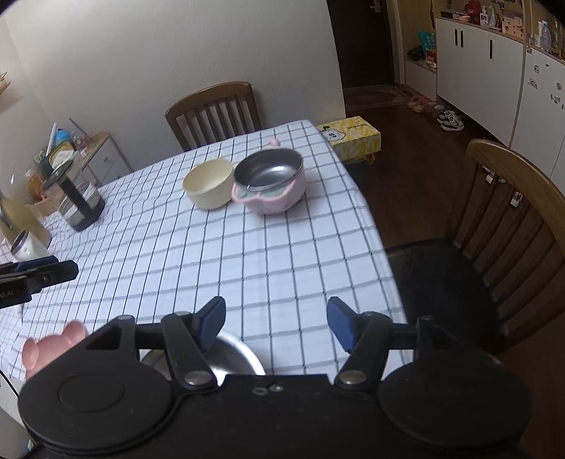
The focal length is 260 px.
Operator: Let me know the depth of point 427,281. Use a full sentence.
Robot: Point 427,281 appears at a camera distance of 61.8 centimeters.
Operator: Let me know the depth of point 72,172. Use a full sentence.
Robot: Point 72,172 appears at a camera distance of 52.9 centimeters.
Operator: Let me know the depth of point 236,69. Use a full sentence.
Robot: Point 236,69 appears at a camera distance of 104.2 centimeters.
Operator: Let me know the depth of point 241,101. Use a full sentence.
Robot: Point 241,101 appears at a camera distance of 116.2 centimeters.
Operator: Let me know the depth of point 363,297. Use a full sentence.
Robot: Point 363,297 appears at a camera distance of 32.0 centimeters.
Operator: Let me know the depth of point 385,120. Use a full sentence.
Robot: Point 385,120 appears at a camera distance of 200.6 centimeters.
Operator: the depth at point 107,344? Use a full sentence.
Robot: Measured from the camera, point 107,344 is 7.0 centimeters away.
